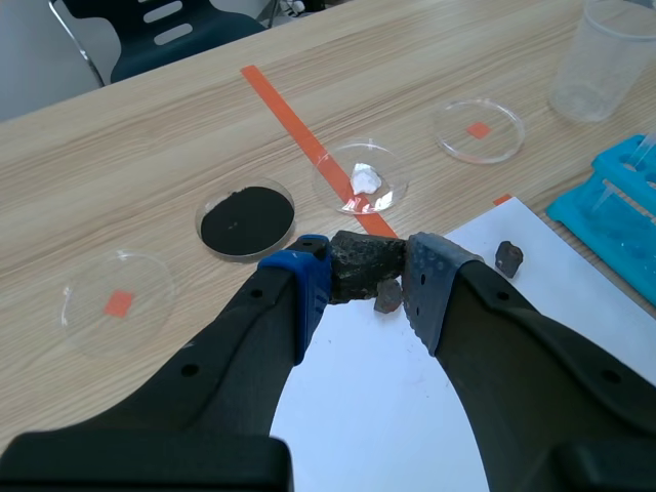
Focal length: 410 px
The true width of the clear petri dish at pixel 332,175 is 0.090 m.
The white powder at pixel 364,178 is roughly 0.027 m across.
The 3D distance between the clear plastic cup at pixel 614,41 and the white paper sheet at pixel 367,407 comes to 0.365 m.
